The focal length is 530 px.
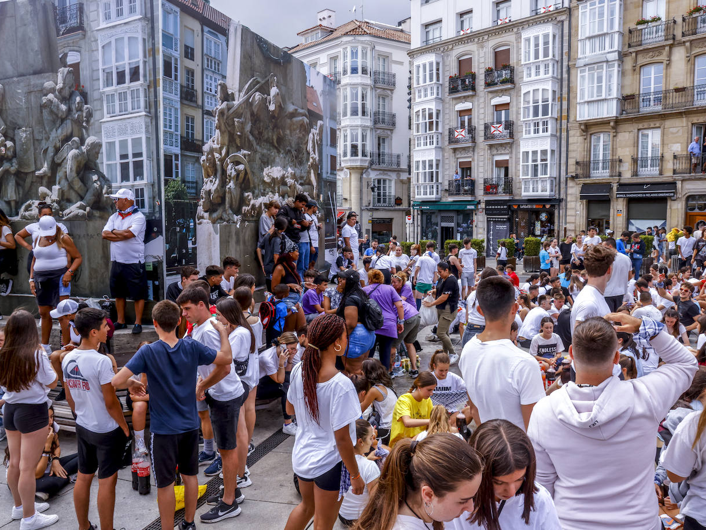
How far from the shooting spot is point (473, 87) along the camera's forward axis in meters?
32.7

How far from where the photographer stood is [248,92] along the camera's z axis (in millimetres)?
10238

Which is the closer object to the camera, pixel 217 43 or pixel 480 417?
pixel 480 417

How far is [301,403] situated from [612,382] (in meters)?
1.93

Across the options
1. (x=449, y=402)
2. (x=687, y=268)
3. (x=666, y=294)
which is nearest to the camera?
(x=449, y=402)

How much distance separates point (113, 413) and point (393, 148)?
135 feet

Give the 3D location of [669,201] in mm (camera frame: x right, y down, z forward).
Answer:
(15805, -3186, 26086)

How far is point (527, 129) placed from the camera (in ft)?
101

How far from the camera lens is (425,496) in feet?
6.06

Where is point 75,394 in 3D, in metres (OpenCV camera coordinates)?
(-2.08, 0.97, 4.02)

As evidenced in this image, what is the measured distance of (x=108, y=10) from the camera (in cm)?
789

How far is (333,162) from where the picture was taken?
14.5 meters

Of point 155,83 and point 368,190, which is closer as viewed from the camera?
point 155,83

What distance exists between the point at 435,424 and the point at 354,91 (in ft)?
130

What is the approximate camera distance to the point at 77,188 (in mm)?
8615

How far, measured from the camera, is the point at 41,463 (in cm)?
494

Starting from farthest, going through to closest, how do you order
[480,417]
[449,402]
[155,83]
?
[155,83]
[449,402]
[480,417]

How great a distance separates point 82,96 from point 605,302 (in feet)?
26.6

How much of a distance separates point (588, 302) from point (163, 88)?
6.73 m

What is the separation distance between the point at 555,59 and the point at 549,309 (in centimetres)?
2588

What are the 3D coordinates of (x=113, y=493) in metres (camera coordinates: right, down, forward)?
(-1.78, 1.70, 4.00)

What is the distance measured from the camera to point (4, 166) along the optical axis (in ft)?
31.2
